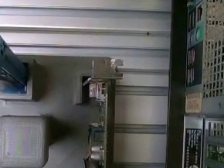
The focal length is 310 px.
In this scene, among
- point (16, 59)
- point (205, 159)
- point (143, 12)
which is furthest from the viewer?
point (143, 12)

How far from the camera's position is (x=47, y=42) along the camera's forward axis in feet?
1.041

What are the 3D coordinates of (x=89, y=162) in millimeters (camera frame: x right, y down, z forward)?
(-18, 63, 238)

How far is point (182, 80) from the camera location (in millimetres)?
309

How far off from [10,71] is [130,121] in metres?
0.146

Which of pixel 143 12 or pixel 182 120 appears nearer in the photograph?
pixel 182 120

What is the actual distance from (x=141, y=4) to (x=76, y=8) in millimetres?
68

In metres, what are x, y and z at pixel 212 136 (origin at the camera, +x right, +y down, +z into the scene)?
(0.094, 0.050, 0.293)

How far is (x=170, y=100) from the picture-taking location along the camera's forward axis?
0.306 meters

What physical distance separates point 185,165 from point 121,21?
160 millimetres

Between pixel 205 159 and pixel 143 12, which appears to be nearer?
pixel 205 159

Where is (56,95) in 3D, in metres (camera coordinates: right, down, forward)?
(-0.057, 0.012, 0.306)

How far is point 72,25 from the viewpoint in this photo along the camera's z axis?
12.66 inches

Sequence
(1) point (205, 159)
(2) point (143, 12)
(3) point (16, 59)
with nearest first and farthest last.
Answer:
(3) point (16, 59) < (1) point (205, 159) < (2) point (143, 12)

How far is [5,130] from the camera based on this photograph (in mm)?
162

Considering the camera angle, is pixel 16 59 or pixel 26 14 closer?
pixel 16 59

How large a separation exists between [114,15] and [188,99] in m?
0.114

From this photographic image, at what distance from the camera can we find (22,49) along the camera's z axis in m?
0.314

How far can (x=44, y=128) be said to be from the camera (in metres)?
0.166

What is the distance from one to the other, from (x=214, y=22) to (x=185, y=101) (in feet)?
0.269

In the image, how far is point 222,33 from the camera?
0.795 feet

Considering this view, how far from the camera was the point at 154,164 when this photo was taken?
0.316 meters

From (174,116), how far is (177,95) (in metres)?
0.021
